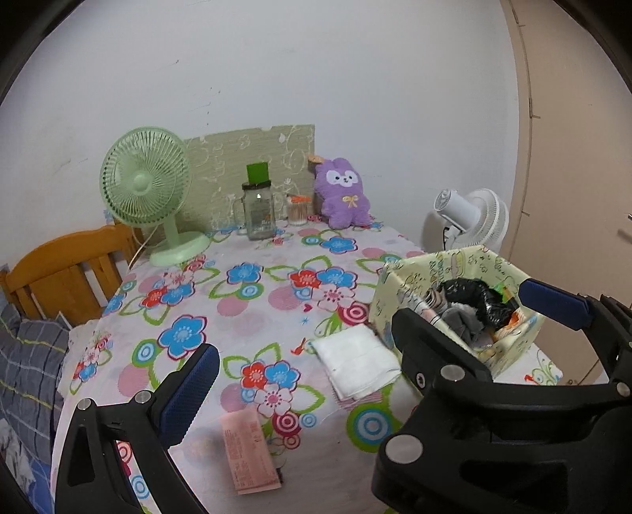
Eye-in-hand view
For this image, determine the depth of pixel (289, 289). Answer: 410 mm
The small orange-lidded jar at (298, 210) further away than pixel (433, 231)? Answer: no
How far back from the lens is pixel (296, 354)? Answer: 290 mm
Point to a green fan. Answer: (146, 186)
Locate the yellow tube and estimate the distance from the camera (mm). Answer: The camera can't see the yellow tube from here.
folded white cloth visible? Answer: yes
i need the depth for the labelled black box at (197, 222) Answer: I'd need a view that shows the labelled black box, and this one doesn't.
